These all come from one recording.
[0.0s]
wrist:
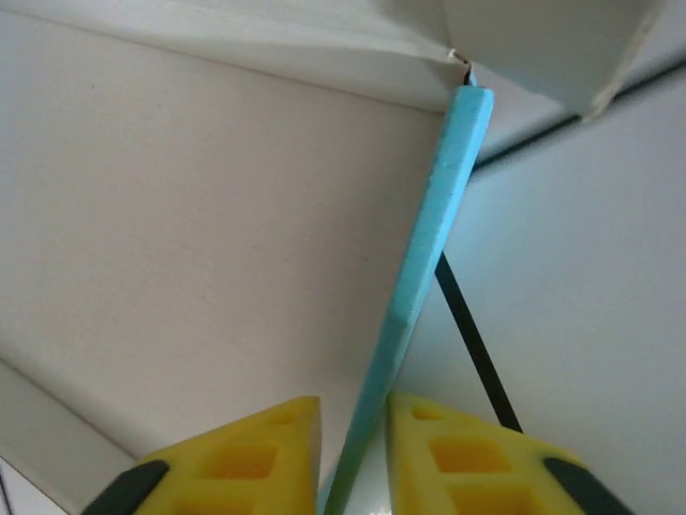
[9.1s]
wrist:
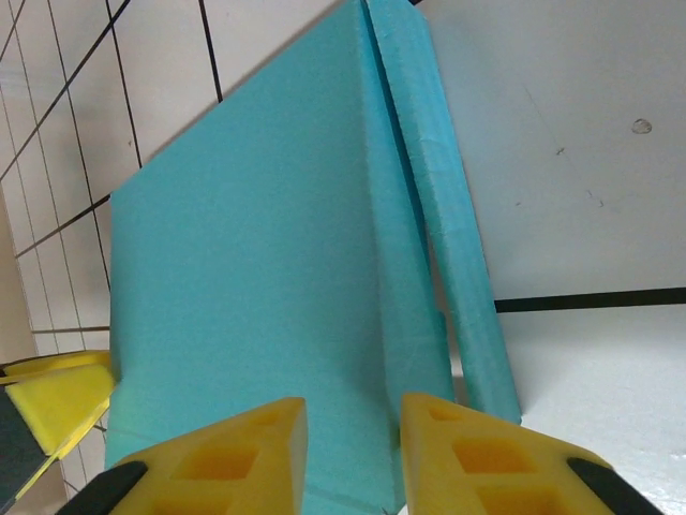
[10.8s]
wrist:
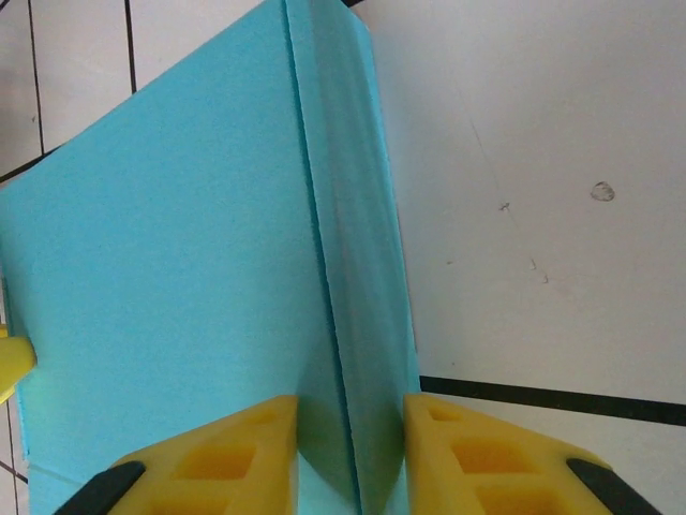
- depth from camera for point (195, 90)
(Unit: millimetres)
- Approx. 109 mm.
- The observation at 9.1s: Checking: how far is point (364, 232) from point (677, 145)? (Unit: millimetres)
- Approx. 75 mm.
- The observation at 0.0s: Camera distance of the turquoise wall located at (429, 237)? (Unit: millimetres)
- Approx. 76 mm.
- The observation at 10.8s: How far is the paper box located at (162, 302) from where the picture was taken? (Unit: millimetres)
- Approx. 126 mm.
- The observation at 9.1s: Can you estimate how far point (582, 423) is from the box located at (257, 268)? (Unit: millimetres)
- Approx. 105 mm.
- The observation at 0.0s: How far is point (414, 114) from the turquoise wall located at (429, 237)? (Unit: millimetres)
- Approx. 38 mm.
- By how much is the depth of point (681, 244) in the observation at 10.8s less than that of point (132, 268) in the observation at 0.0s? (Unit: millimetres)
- 64 mm.
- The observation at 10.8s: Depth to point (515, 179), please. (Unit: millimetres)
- Approx. 89 mm.
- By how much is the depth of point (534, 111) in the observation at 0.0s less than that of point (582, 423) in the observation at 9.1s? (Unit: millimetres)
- 30 mm.
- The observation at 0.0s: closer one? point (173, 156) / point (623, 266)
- Point (623, 266).
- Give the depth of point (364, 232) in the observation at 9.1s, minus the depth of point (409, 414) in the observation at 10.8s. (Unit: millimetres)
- 21 mm.
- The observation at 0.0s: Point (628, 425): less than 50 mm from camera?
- No.
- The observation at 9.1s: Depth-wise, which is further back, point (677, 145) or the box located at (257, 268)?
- The box located at (257, 268).
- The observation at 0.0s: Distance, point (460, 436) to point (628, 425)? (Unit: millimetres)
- Approx. 42 mm.
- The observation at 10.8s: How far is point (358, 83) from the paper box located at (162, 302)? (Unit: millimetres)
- Approx. 83 mm.
